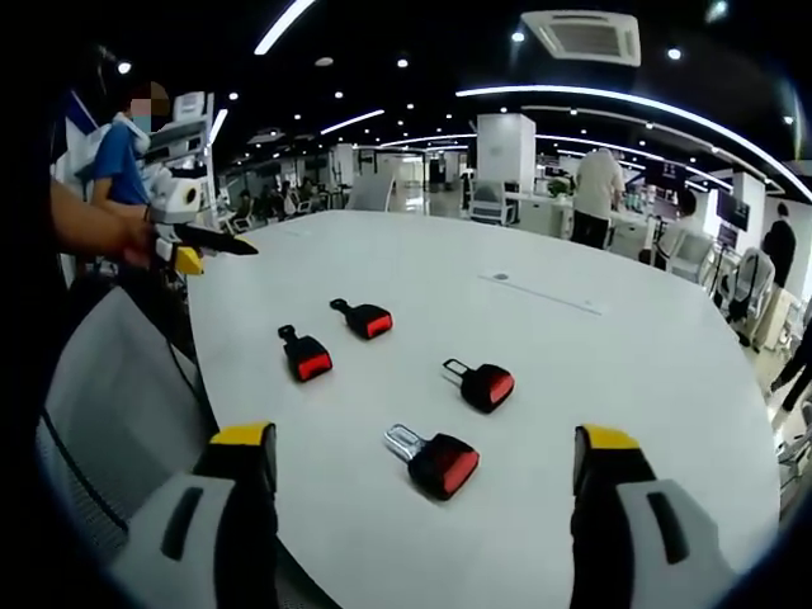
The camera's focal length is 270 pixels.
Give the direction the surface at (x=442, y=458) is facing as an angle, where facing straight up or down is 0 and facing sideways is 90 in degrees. Approximately 6 deg.
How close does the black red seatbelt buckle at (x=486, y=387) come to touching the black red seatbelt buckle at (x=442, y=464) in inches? Approximately 2.5 inches.
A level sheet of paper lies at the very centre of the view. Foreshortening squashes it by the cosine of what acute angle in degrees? Approximately 62 deg.
